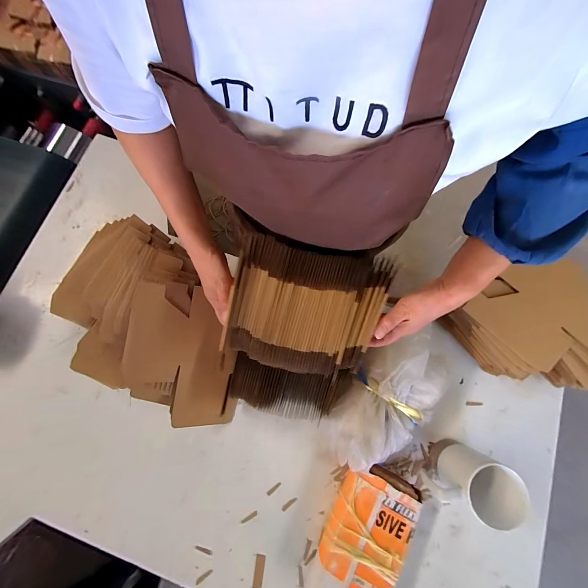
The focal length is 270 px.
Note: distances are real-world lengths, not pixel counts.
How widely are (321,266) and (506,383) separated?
0.47m

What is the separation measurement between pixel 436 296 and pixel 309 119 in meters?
0.28

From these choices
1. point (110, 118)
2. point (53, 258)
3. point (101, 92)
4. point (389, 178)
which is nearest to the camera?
point (389, 178)

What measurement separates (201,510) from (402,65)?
2.225 feet

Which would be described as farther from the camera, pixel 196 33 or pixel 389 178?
pixel 389 178

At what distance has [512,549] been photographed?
470mm

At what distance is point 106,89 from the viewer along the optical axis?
275 mm

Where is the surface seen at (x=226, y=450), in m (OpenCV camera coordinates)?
(-0.134, 0.311, 0.527)

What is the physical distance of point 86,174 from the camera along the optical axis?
2.268 ft

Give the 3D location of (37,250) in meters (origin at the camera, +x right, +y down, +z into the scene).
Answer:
(-0.604, -0.102, 0.625)

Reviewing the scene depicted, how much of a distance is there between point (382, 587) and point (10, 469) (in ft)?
2.31

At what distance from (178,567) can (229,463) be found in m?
0.18

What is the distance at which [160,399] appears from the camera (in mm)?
525

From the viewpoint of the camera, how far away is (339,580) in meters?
0.43

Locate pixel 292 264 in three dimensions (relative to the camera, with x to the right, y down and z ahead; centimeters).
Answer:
(-0.2, -4.4, 38.7)

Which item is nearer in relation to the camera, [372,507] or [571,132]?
[571,132]

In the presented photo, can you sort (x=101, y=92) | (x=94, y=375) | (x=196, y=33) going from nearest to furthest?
(x=196, y=33) < (x=101, y=92) < (x=94, y=375)

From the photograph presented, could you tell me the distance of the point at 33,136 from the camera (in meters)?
0.82

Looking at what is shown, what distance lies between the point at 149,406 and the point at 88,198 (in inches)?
21.13

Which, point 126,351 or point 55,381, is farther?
point 55,381

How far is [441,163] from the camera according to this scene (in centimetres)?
19.6

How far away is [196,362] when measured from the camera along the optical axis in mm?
500

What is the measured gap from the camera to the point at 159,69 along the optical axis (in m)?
0.18
